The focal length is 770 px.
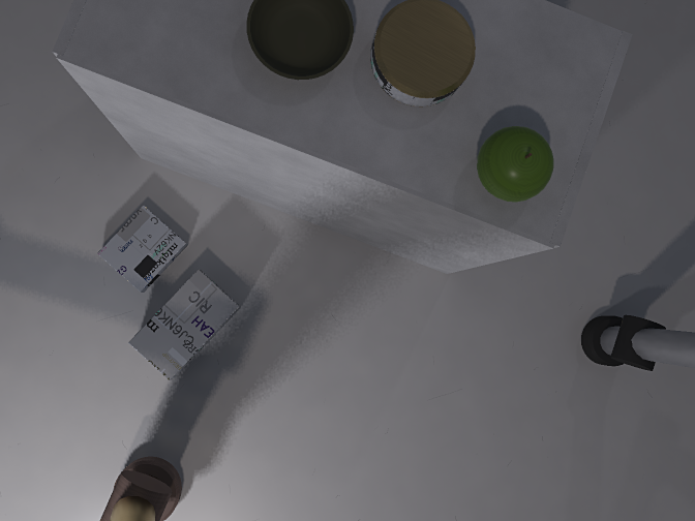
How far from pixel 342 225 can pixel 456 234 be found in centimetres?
25.2

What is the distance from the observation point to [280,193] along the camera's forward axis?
917 mm

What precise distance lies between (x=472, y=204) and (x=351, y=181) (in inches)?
4.41

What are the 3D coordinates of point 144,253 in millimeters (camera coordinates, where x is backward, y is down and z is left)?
(-1016, -9, 267)

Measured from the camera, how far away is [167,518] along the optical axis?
993mm

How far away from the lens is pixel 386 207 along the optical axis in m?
0.76

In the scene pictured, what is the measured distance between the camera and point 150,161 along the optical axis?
1052 millimetres

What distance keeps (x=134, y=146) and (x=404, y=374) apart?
0.47m

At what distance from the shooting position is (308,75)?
0.64 metres

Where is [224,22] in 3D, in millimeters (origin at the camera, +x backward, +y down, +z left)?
(-658, -203, 104)

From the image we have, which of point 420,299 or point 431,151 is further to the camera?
point 420,299

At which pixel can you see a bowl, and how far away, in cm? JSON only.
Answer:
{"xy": [300, 35], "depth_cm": 65.9}

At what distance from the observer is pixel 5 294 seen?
1.02 metres

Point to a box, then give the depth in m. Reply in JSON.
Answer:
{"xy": [184, 325], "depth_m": 0.979}

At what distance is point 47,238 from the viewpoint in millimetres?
1034

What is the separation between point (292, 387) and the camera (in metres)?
1.05

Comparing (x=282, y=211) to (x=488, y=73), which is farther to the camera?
(x=282, y=211)

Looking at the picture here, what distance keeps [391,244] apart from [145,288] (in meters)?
0.33

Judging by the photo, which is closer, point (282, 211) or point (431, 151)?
point (431, 151)

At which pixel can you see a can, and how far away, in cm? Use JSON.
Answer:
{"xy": [422, 52], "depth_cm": 63.6}
